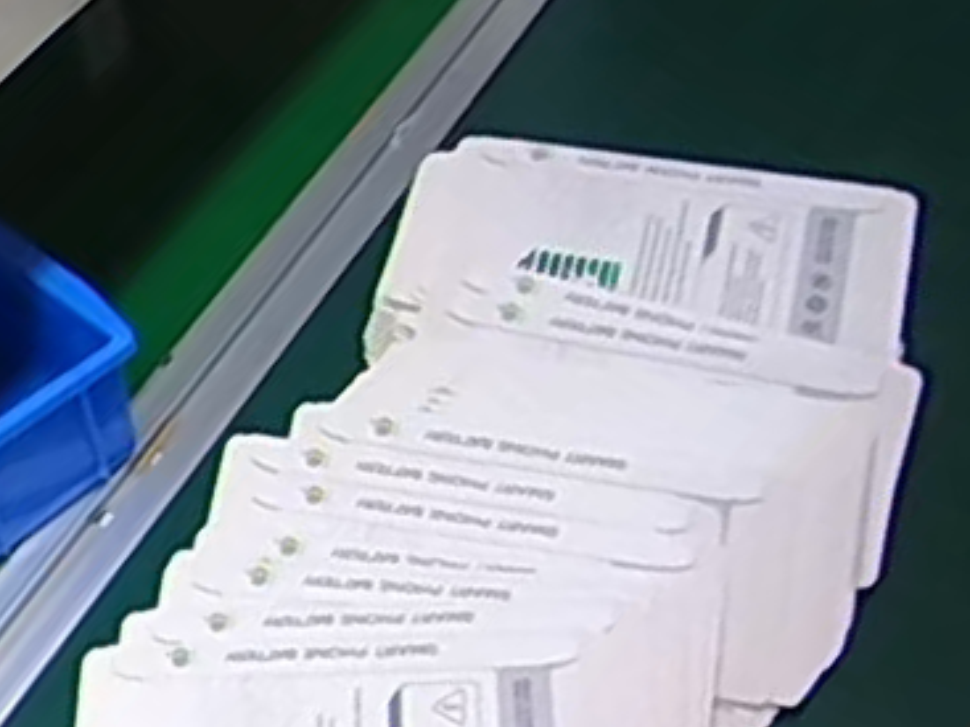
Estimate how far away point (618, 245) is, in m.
0.584
